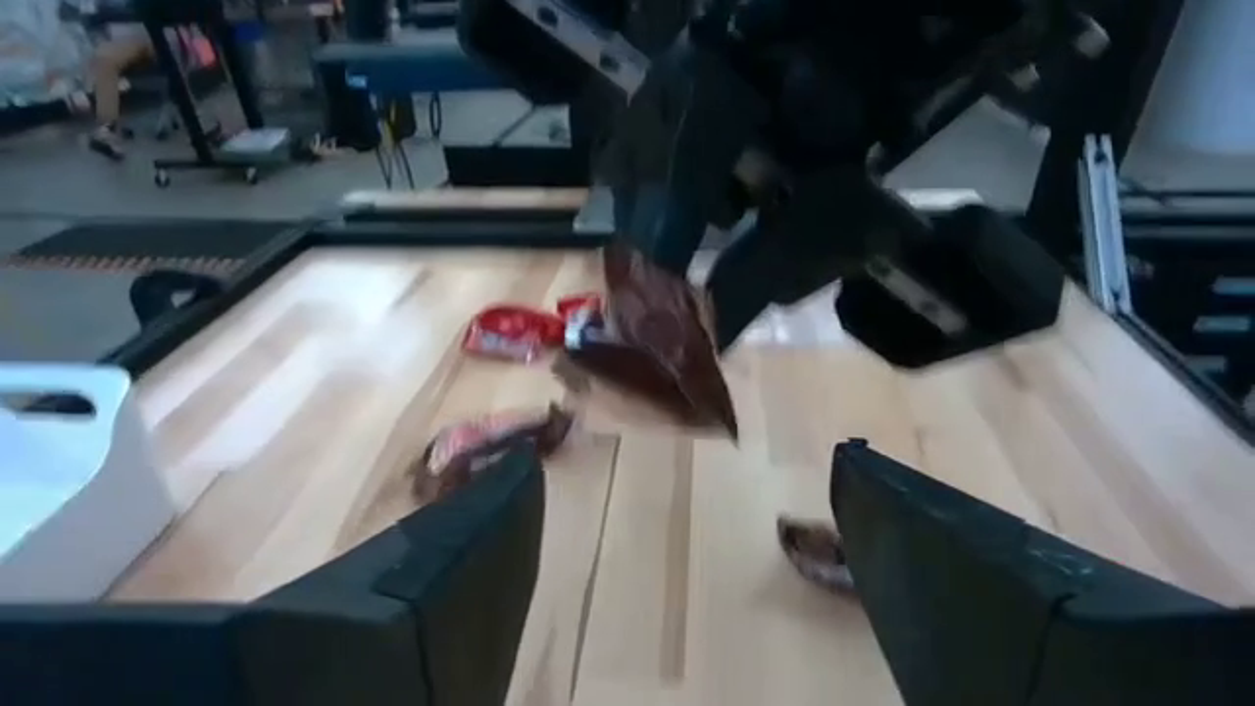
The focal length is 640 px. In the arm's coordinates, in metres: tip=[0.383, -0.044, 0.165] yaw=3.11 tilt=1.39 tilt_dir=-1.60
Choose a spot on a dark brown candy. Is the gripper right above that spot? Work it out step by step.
Dark brown candy: at (473, 442)
Spot straight below the gripper: below the image
Gap right in the image ≈ -0.098 m
Gap up in the image ≈ 0.188 m
Image right, in the arm's axes = (cos(yaw), sin(yaw)) = (cos(3.11), sin(3.11)) = (-1.000, 0.032)
Image up, in the arm's axes = (-sin(yaw), cos(yaw)) = (-0.032, -1.000)
Move = gap right × image right + gap up × image up = -0.098 × (-1.000, 0.032) + 0.188 × (-0.032, -1.000) = (0.092, -0.191) m
Goal = tip + move = (0.383, -0.044) + (0.092, -0.191) = (0.475, -0.235) m
Length of the move = √(0.092² + (-0.191)²) = 0.212 m
Lined up (within 0.02 m)? 0.212 ≥ 0.02, so no
